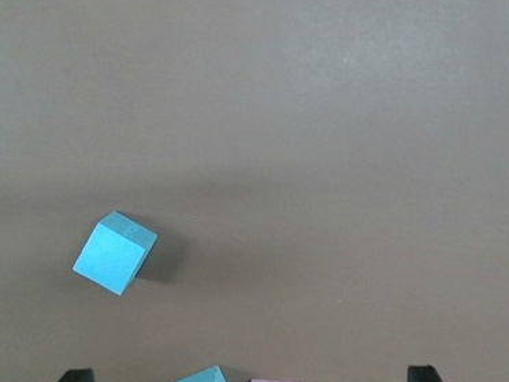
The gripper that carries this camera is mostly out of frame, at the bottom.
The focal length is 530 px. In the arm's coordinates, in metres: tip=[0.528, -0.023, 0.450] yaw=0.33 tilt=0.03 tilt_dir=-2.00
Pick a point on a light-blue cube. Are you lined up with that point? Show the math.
Light-blue cube: at (115, 251)
Spot straight below the gripper: (281, 180)
Gap right in the picture ≈ -0.177 m
Gap up in the picture ≈ -0.066 m
Picture right, in the arm's axes = (cos(yaw), sin(yaw)) = (cos(0.33), sin(0.33)) = (0.946, 0.324)
Picture up, in the arm's axes = (-sin(yaw), cos(yaw)) = (-0.324, 0.946)
Move = gap right * picture right + gap up * picture up = -0.177 * (0.946, 0.324) + (-0.066) * (-0.324, 0.946) = (-0.146, -0.120) m
New position = tip + move = (0.528, -0.023) + (-0.146, -0.120) = (0.382, -0.143) m
Length of the move = sqrt((-0.146)^2 + (-0.120)^2) = 0.189 m
Lined up (within 0.02 m)? 0.189 >= 0.02, so no
